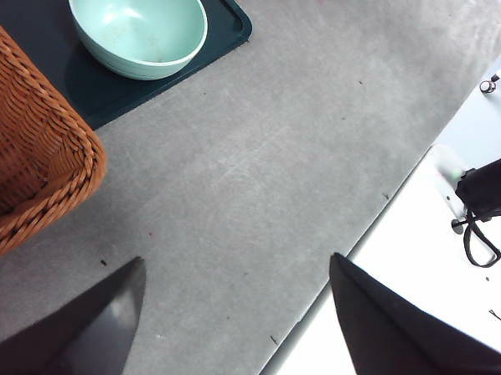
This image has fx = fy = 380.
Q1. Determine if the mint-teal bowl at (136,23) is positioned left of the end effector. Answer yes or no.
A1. yes

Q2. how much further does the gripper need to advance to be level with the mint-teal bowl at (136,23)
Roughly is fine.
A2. 32 centimeters

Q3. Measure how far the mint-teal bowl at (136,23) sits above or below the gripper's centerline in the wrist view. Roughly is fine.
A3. up 8 centimeters

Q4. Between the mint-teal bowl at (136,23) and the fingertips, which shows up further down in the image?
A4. the fingertips

